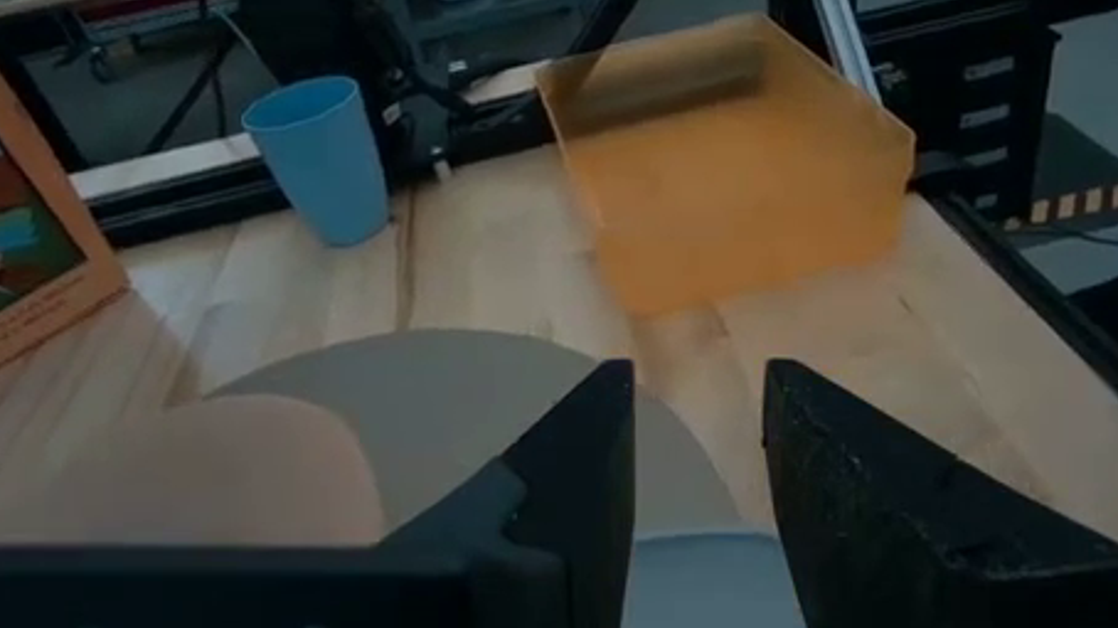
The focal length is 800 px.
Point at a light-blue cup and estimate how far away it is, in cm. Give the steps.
Position in the image: (309, 129)
Opposite edges: (291, 86), (367, 238)
Size in pixels = √((367 - 291)² + (238 - 86)²) = 170 px
Physical size ≈ 12.1 cm
Distance = focal length × physical size / size in pixels = 800 × 12.1 / 170 = 56.9 cm
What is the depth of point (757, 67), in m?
0.645
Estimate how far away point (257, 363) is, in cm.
48.2
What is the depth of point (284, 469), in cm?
34.6
